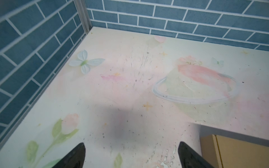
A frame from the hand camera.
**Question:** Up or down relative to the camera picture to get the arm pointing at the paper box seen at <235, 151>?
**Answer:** down

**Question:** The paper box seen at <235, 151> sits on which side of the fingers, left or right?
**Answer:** right

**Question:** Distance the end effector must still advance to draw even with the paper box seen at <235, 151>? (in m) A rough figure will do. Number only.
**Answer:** 0.04

